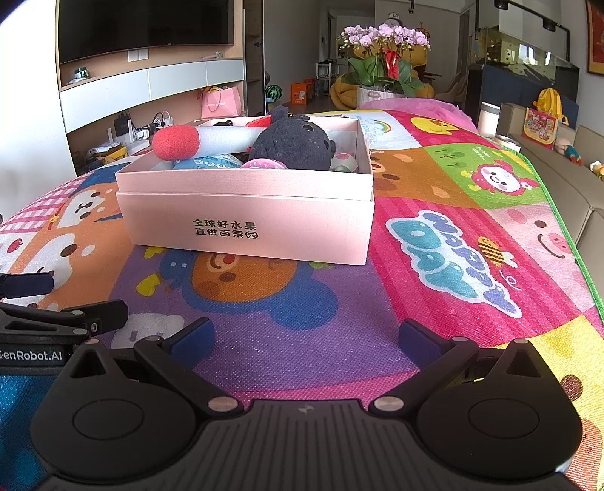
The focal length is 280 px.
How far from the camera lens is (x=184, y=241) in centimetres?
20.2

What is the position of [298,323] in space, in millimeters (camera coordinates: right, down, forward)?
(-5, 39, 158)

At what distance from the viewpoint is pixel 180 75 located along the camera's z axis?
1324mm

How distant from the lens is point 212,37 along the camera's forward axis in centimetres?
155.1

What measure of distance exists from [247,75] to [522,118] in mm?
2230

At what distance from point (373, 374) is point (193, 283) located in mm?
128

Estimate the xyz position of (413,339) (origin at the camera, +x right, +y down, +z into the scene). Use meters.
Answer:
(0.048, 0.038, 0.115)

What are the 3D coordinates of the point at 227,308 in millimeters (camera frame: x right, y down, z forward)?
(-48, 33, 165)

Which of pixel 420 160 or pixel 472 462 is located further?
pixel 420 160

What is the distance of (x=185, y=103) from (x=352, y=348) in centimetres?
225.2

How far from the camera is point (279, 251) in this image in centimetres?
19.6

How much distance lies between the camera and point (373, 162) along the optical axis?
0.377 meters

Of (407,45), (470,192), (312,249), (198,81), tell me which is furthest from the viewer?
(198,81)

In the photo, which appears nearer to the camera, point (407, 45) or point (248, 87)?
point (407, 45)

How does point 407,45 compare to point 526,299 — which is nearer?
point 526,299

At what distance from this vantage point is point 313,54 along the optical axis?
167.08 inches

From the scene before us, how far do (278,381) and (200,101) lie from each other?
7.767 ft

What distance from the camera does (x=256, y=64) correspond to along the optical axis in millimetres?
2121

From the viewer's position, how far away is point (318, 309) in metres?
0.165

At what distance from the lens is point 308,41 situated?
151.91 inches

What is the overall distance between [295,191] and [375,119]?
45.5cm

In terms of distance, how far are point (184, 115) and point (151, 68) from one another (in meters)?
0.748

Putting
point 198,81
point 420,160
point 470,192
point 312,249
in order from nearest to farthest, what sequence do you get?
point 312,249, point 470,192, point 420,160, point 198,81
